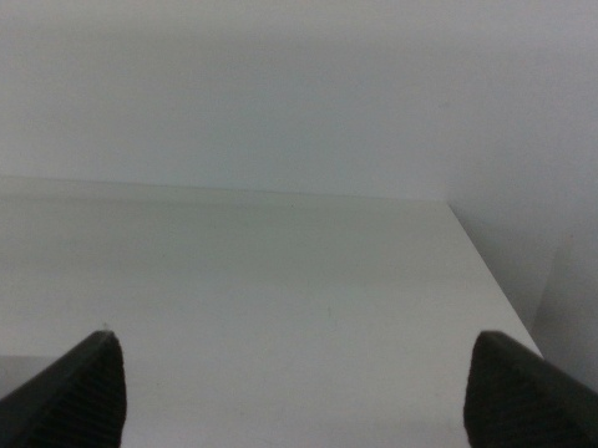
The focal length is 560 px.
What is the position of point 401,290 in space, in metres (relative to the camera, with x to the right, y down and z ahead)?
(0.089, 0.058, 0.495)

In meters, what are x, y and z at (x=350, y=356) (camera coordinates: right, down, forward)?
(0.037, 0.095, 0.407)

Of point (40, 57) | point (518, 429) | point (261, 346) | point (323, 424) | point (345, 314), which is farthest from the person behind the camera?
point (40, 57)

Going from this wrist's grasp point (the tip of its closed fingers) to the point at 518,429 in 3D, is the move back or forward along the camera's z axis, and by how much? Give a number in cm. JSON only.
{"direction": "back", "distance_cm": 1.8}

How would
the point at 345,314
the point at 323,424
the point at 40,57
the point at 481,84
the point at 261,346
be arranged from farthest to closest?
the point at 481,84
the point at 40,57
the point at 345,314
the point at 261,346
the point at 323,424

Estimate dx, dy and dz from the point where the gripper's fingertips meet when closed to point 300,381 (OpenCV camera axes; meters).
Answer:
(0.002, 0.073, 0.259)

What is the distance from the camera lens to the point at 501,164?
0.654 meters

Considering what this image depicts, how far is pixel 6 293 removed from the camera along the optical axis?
433 millimetres

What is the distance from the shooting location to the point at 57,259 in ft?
1.593

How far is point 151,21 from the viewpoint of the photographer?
55.8cm

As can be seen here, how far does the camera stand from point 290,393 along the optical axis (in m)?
0.366

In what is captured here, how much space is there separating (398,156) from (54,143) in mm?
385

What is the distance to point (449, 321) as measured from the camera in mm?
459

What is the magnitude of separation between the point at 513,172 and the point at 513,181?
1.1 cm

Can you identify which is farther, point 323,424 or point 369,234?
point 369,234

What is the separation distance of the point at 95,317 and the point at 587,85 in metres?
0.545

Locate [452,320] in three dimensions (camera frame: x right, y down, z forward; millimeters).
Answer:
(123, 77, 461)

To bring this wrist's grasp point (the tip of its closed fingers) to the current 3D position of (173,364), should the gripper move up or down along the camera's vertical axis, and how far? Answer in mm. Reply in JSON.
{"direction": "down", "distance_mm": 63}

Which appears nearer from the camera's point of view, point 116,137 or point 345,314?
point 345,314

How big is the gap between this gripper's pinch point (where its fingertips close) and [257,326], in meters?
0.313

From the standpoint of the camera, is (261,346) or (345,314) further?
(345,314)

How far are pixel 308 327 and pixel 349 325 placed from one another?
0.033 m

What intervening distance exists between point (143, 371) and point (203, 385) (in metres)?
0.042

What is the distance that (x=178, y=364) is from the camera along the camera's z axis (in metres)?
0.380

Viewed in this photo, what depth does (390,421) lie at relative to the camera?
0.355 meters

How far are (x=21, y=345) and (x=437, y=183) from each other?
1.536 feet

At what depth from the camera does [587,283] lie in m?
0.647
